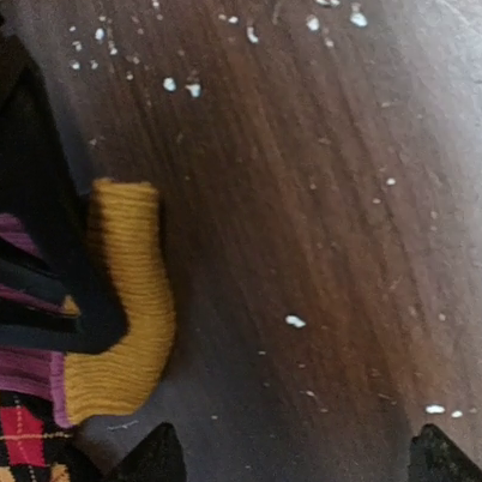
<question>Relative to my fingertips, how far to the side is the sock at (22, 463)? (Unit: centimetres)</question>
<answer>13.7 centimetres to the left.</answer>
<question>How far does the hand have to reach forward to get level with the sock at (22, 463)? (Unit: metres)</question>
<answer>0.026 metres.</answer>
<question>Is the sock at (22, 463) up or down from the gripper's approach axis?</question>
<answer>Down.</answer>
